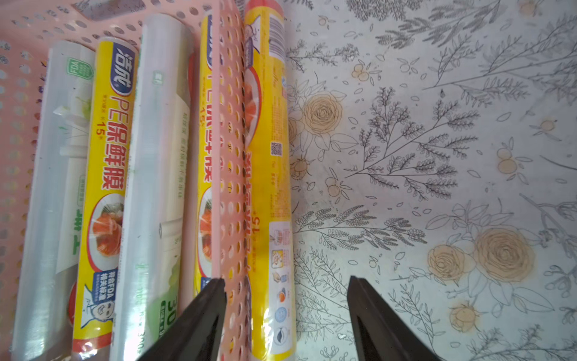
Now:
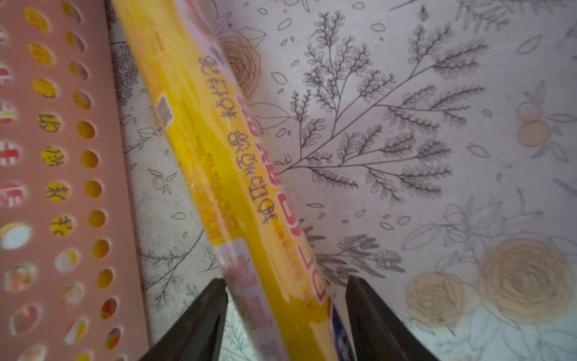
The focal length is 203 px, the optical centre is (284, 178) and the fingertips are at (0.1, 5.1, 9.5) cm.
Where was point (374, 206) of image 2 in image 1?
[409, 201]
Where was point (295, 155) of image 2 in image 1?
[360, 166]
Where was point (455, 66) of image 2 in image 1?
[460, 124]
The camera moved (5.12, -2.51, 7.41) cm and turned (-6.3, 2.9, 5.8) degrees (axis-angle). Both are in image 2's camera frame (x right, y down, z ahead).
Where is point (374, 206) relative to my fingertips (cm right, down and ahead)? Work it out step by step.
In image 1: (409, 201)
Lens distortion: small
Corrected for the turn = (409, 201) rotated by (6.3, -2.9, -5.8) degrees = (395, 166)
Disparity in y = 166 - 206 = -40 px
Pixels from centre = 166 - 178 = -12 px
Depth = (focal length * move down - pixels from centre * move ahead) / disparity = (203 * (-2.51) - (-12) * 7.41) / (-40) = (-509.53 - (-88.92)) / (-40) = -420.61 / (-40) = 10.5 cm
Right of the camera = (x - centre x) * depth / focal length = (374 - 284) * 10.5 / 203 = 4.7 cm
Down from the camera = (y - centre y) * depth / focal length = (206 - 178) * 10.5 / 203 = 1.4 cm
From the fingertips = (right, down, depth) - fingertips = (4.7, 1.4, 10.5) - (0.1, 5.1, 9.5) = (4.6, -3.7, 1.0) cm
Would the fingertips close on that exact spot? no
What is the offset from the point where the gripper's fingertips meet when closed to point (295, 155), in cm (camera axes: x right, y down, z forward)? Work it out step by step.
In image 1: (360, 166)
Lens distortion: small
Corrected for the turn = (360, 166) rotated by (6.3, -2.9, -5.8) degrees = (347, 137)
Disparity in x = 347 - 295 = 52 px
Pixels from centre = 347 - 284 = 63 px
Depth = (focal length * move right - pixels from centre * move ahead) / disparity = (203 * 5.12 - 63 * 7.41) / 52 = (1039.36 - 466.83) / 52 = 572.53 / 52 = 11.0 cm
Right of the camera = (x - centre x) * depth / focal length = (295 - 284) * 11.0 / 203 = 0.6 cm
Down from the camera = (y - centre y) * depth / focal length = (155 - 178) * 11.0 / 203 = -1.2 cm
From the fingertips = (right, down, depth) - fingertips = (0.6, -1.2, 11.0) - (0.1, 5.1, 9.5) = (0.5, -6.3, 1.5) cm
Would the fingertips close on that exact spot? no
